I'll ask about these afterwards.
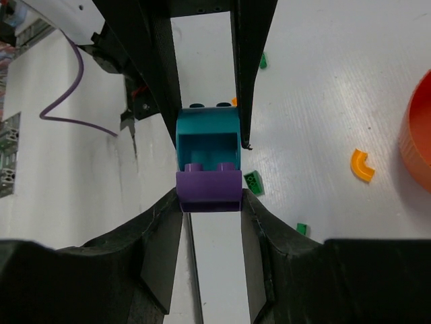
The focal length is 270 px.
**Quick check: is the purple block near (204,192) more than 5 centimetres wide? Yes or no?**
No.

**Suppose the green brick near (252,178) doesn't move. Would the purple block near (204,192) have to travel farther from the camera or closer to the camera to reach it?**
farther

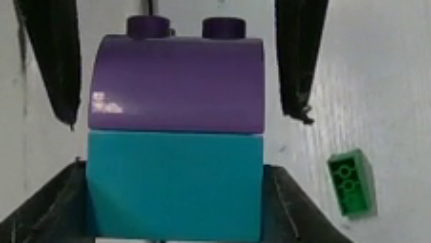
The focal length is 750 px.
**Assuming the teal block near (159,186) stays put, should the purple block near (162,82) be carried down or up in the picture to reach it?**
down

